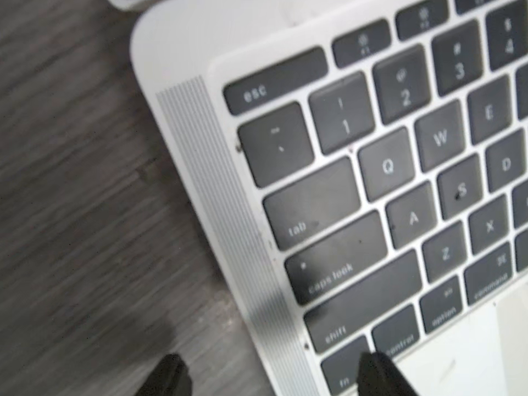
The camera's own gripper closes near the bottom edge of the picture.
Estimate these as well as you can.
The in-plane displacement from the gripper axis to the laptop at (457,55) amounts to 5 cm to the right and 7 cm up.
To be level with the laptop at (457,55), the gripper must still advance 4 cm.
